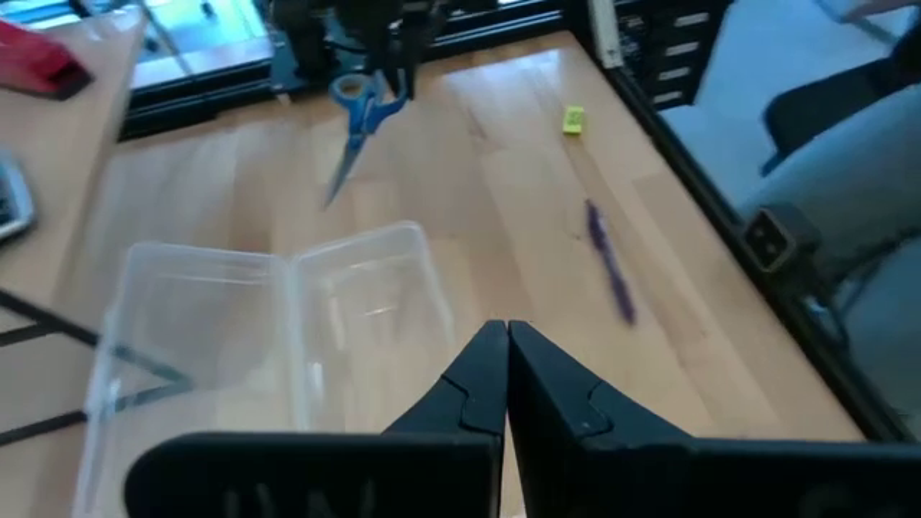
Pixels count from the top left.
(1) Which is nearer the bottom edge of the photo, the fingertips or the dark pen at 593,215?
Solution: The fingertips.
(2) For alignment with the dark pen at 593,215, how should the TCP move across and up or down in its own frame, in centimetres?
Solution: 11.7 centimetres right, 5.7 centimetres down.
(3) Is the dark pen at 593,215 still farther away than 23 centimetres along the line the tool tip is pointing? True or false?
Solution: True.
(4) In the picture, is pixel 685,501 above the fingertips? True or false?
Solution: False.
